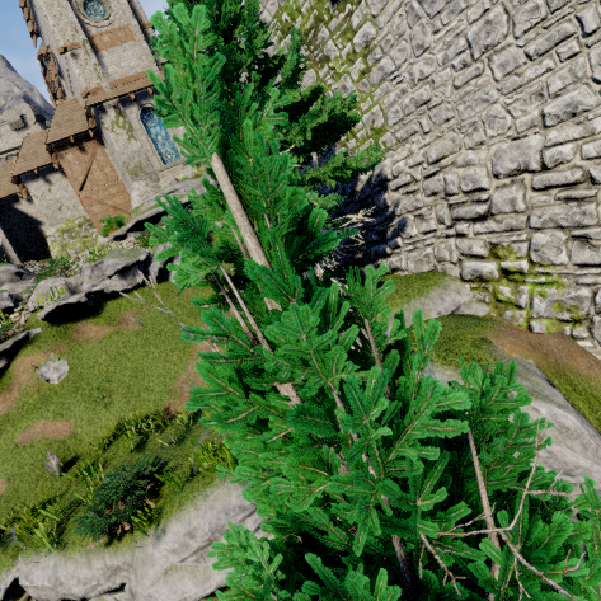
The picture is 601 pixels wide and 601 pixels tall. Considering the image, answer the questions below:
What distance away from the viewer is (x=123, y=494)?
7875 mm

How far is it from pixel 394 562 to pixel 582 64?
8.41 metres

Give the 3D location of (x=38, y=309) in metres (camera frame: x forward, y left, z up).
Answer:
(16.57, 11.37, -0.40)

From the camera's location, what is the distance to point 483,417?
4.38 feet

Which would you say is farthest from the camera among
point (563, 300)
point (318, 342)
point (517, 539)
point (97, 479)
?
point (97, 479)

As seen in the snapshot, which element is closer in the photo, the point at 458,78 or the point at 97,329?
the point at 458,78

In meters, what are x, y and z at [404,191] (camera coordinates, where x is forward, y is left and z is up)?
(10.73, -2.57, 2.73)

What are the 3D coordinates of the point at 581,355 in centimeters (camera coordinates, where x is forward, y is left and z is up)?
(713, -455, -92)

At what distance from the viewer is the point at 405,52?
9.51m

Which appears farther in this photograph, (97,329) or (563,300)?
(97,329)

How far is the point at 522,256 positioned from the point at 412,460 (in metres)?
8.51

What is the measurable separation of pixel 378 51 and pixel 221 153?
10.3 meters

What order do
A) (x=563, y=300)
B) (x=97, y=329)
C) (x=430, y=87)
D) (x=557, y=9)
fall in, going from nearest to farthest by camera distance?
(x=557, y=9) < (x=563, y=300) < (x=430, y=87) < (x=97, y=329)

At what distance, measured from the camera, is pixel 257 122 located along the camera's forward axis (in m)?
1.48

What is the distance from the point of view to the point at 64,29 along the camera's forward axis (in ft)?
79.8

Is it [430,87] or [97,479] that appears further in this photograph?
[97,479]

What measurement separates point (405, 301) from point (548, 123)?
4.29m

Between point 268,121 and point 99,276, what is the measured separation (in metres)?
17.9

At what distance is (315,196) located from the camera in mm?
7485

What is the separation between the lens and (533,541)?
4.62 ft

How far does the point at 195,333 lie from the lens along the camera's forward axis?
126 cm

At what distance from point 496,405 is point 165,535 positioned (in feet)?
25.5

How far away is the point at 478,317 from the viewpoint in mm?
9281
